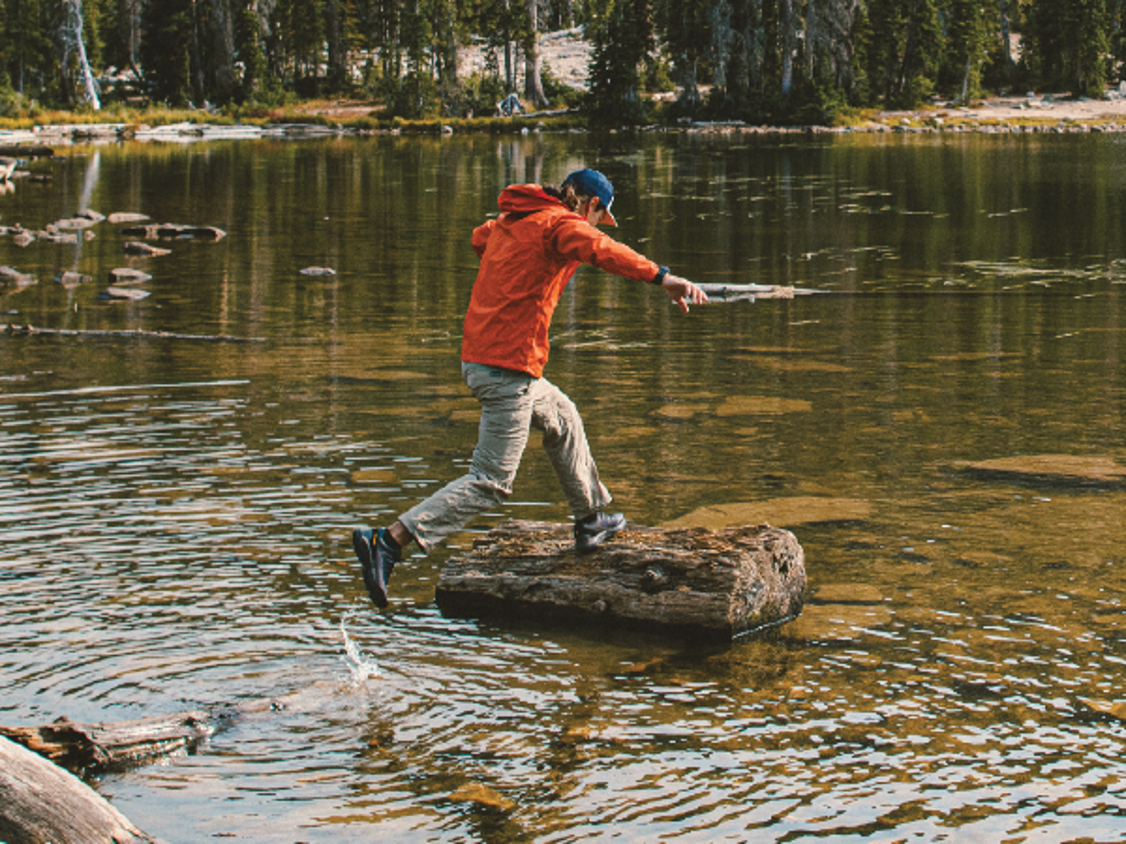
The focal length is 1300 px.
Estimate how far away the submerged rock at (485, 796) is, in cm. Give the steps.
Endpoints: (452, 792), (514, 806)
Physical span ~ 25.8 cm
Span in the image = sqrt((514 - 452)**2 + (806 - 792)**2) = 64 px
Distance from the camera = focal length * physical span / span in the image = 1300 * 25.8 / 64 = 524.1 cm
